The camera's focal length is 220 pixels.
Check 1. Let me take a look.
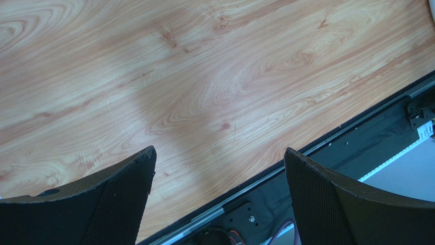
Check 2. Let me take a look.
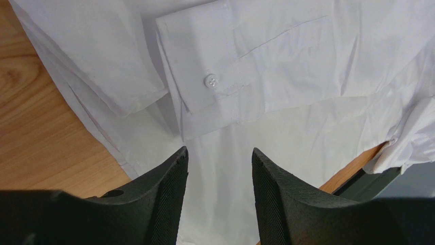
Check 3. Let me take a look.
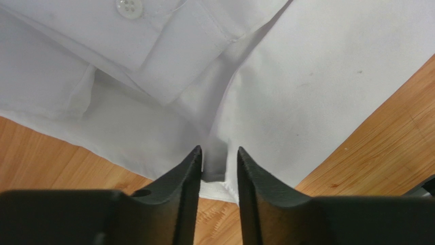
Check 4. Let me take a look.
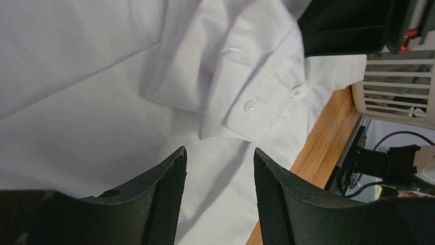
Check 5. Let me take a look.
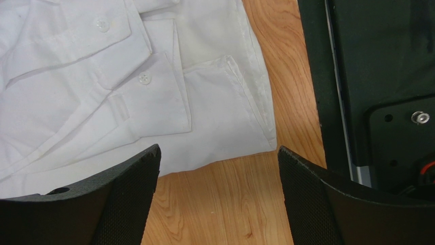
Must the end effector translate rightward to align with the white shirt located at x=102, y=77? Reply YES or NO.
NO.
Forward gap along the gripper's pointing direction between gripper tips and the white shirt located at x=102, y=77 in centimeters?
8.9
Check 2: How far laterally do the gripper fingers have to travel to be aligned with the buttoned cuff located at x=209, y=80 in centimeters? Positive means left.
+0.8
